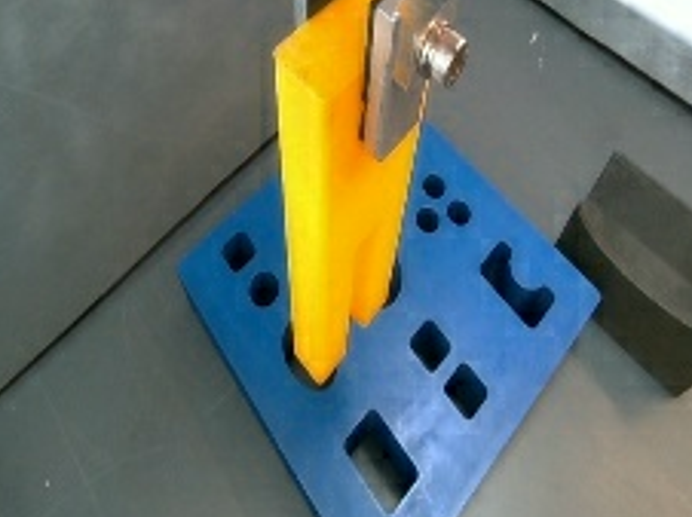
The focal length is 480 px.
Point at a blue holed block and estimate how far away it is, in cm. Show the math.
Position in the image: (424, 399)
Edges: (275, 440), (517, 214)
Size in pixels = √((517 - 275)² + (440 - 214)²) = 331 px
Physical size ≈ 22.6 cm
Depth = focal length · physical size / size in pixels = 480 · 22.6 / 331 = 32.8 cm
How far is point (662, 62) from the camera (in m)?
0.504
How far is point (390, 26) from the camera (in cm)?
11.1
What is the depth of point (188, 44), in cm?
42.5
